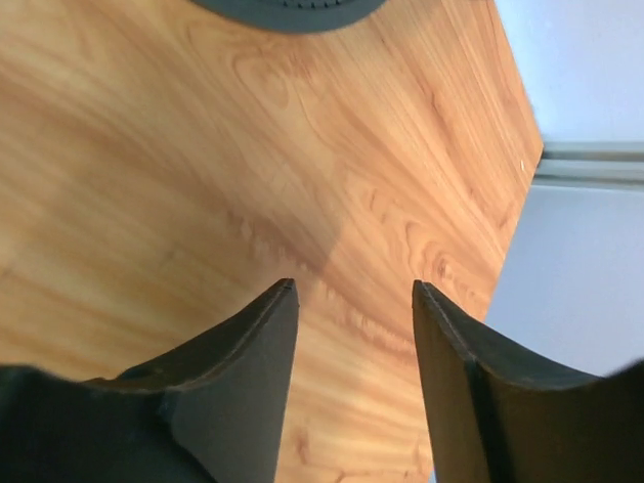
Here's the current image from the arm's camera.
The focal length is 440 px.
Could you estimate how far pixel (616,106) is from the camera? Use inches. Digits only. 12.6
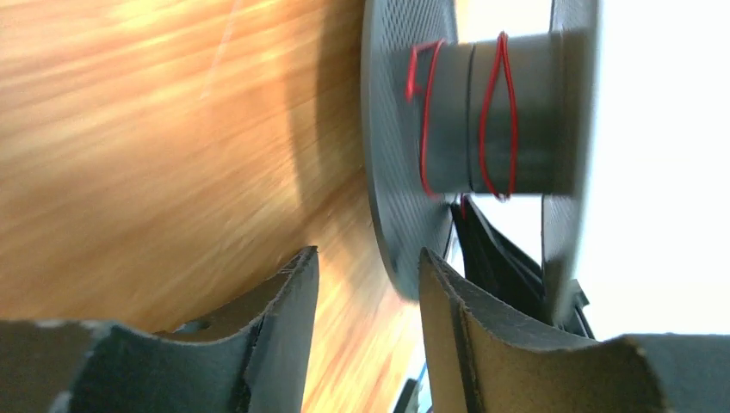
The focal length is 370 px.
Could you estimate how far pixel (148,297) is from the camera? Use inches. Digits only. 3.3
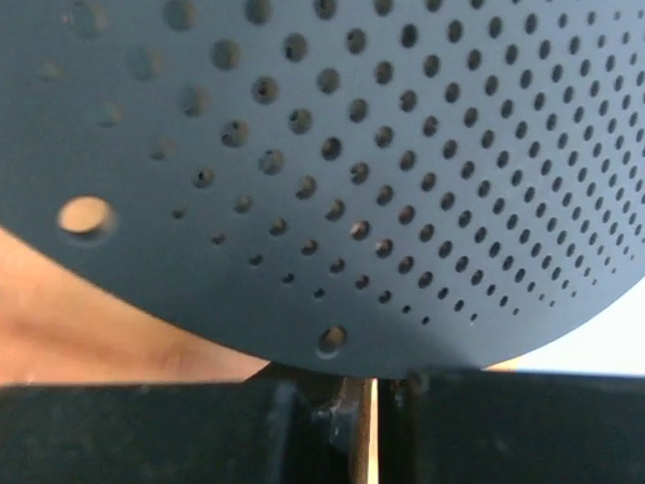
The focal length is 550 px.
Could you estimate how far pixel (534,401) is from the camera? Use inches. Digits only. 1.3
